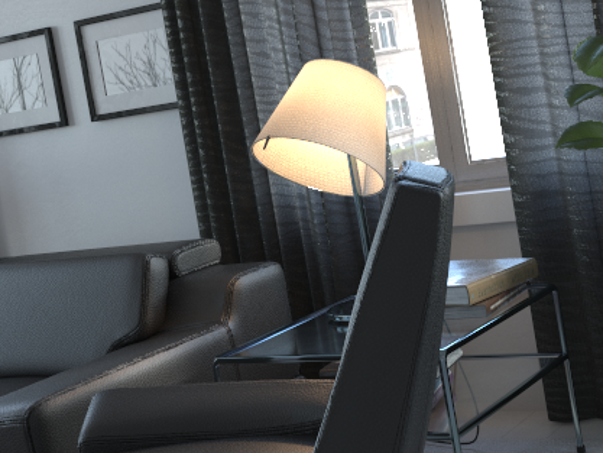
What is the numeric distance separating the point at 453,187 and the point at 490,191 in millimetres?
1394

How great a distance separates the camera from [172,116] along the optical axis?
397 centimetres

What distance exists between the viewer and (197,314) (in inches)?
126

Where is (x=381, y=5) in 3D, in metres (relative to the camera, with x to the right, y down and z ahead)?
(0.22, -0.62, 3.56)

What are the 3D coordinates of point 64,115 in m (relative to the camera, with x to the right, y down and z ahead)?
(-0.77, -0.36, 4.21)

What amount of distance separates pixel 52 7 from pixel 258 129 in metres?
0.93

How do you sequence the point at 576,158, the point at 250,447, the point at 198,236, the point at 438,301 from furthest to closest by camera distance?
the point at 198,236 → the point at 576,158 → the point at 250,447 → the point at 438,301

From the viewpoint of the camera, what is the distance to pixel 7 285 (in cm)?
350

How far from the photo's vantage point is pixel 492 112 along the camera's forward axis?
135 inches

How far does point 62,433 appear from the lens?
2679 mm

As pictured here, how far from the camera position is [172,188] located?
13.2 ft

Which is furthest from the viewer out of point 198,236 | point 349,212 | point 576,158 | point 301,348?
point 198,236

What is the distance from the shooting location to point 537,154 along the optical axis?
3198mm

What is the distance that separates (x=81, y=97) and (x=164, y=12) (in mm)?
521

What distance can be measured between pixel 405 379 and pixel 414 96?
1.78 m

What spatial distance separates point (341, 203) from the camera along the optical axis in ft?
11.6

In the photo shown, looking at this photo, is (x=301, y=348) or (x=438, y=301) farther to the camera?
(x=301, y=348)

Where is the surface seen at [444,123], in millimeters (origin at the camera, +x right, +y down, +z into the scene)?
(392, -281, 3485)

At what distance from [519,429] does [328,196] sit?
0.80 m

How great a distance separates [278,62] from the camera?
3.58 metres

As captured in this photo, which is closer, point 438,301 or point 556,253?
point 438,301

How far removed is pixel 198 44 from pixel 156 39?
248 millimetres

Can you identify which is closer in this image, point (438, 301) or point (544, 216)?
point (438, 301)
